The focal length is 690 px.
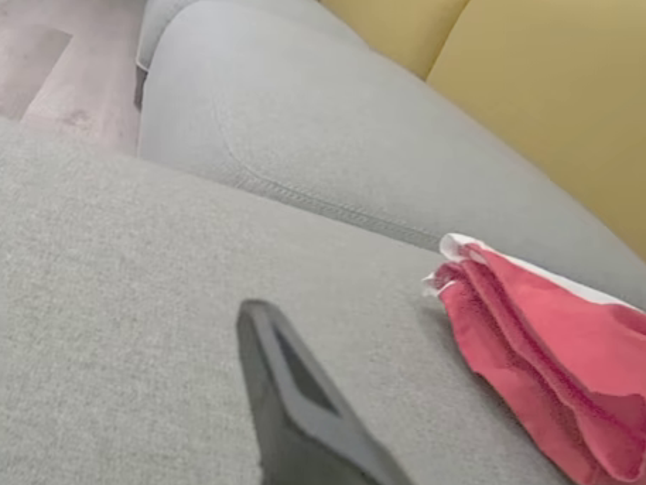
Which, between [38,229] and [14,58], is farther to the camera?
[14,58]

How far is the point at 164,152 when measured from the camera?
0.86 m

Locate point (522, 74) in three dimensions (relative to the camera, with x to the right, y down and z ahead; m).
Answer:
(0.344, -0.305, 1.432)

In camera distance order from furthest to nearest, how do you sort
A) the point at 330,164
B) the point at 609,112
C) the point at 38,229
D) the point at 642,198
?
the point at 609,112 > the point at 642,198 > the point at 330,164 > the point at 38,229

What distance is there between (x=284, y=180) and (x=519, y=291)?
0.36 meters

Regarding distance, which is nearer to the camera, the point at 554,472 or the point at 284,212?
the point at 554,472

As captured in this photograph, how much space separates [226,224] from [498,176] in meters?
0.59

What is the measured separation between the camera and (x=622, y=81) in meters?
1.19

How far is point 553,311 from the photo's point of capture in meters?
0.35

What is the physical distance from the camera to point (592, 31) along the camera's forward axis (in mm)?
1306

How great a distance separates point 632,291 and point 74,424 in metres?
0.72

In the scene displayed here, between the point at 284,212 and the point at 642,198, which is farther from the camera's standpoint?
the point at 642,198

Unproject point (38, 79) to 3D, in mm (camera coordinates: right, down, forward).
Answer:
(-721, -433, 1699)

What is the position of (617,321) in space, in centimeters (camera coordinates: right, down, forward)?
(13.0, 3.7, 37.0)

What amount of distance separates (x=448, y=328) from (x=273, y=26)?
1113 mm

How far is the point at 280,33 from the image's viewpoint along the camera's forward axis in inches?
52.94

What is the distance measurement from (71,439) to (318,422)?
5.97 inches

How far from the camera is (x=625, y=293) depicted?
0.81 meters

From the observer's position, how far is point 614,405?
1.030ft

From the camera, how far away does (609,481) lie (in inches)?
11.99

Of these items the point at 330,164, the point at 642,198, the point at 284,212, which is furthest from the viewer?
the point at 642,198

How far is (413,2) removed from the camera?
2.02 meters

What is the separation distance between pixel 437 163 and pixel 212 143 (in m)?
0.26
